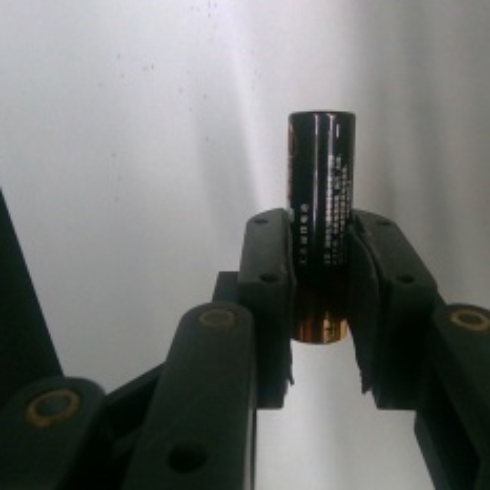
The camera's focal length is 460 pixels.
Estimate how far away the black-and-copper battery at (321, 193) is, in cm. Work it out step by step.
Actual span ≈ 5.3 cm
Endpoints: (321, 112), (321, 341)
Span in pixels = 341 - 112 = 229 px
Depth = focal length * actual span / span in pixels = 460 * 5.3 / 229 = 10.6 cm
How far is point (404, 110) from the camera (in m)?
0.151
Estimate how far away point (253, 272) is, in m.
0.083
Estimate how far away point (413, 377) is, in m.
0.080
